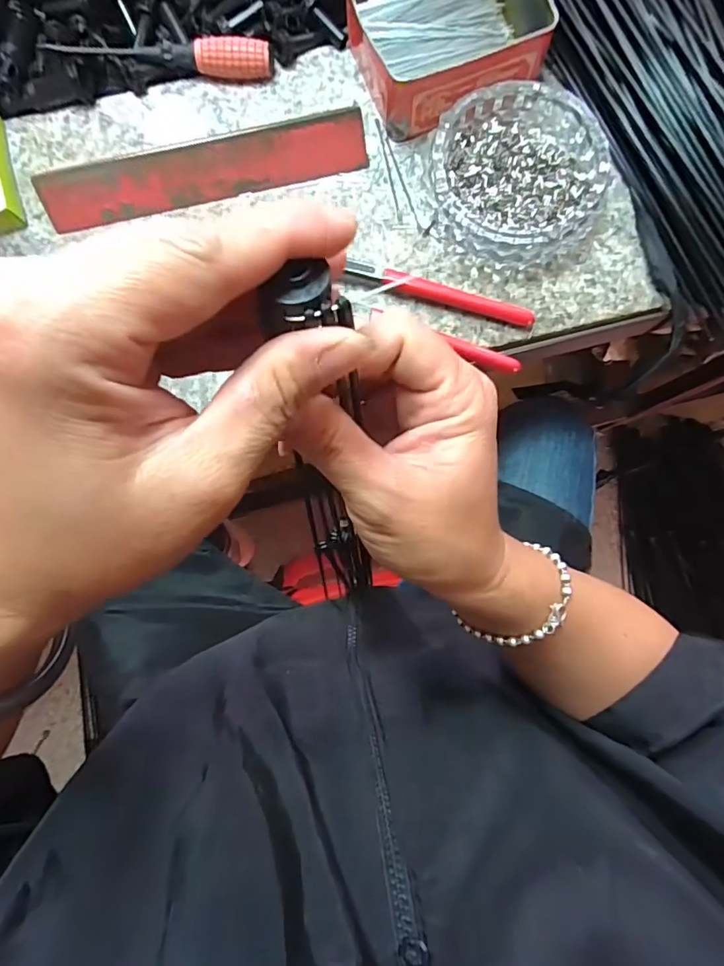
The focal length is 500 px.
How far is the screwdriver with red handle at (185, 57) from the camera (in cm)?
36.4
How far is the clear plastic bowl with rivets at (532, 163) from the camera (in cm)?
34.4
